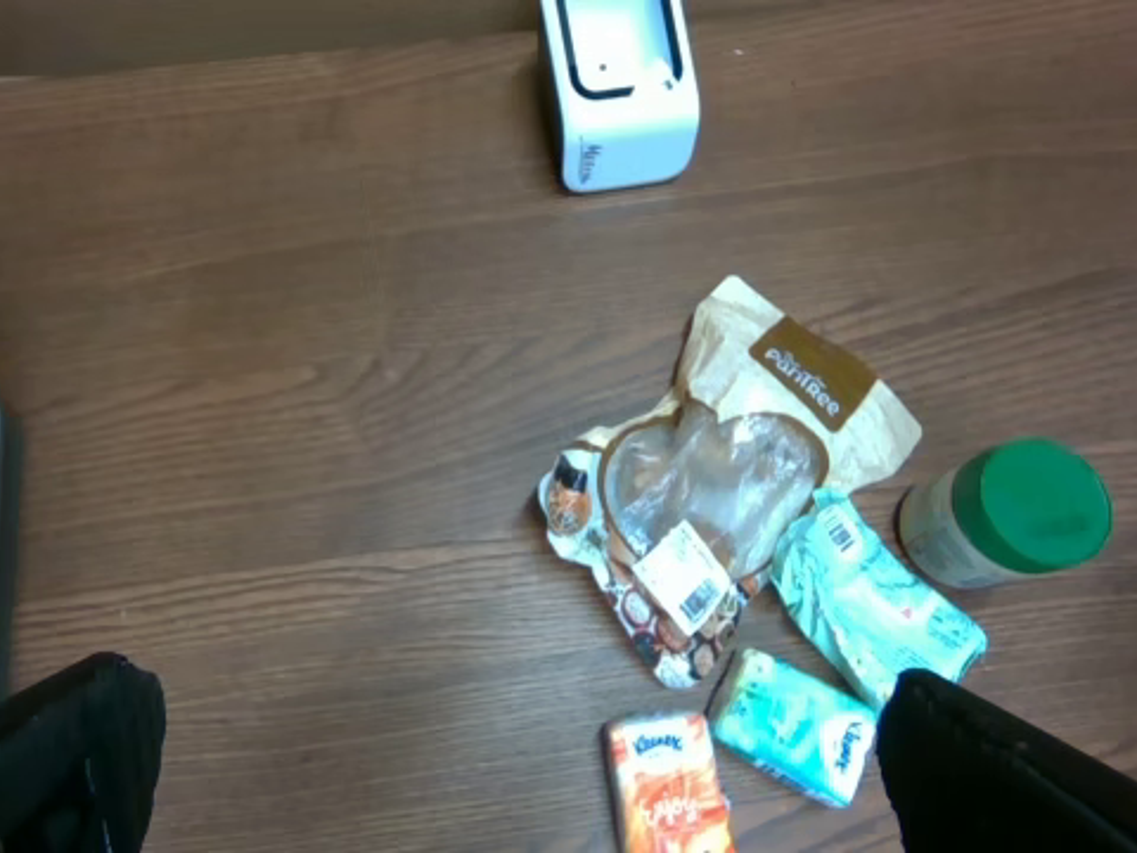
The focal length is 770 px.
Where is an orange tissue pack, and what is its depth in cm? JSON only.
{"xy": [666, 783], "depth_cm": 38.2}
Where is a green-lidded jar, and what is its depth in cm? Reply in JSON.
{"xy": [1007, 503], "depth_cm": 37.5}
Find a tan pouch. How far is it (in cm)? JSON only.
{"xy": [794, 377], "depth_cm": 44.8}
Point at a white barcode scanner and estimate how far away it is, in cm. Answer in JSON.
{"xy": [619, 88], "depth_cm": 47.7}
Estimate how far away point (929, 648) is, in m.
0.404
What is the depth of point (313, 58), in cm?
56.3
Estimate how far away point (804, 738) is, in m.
0.390
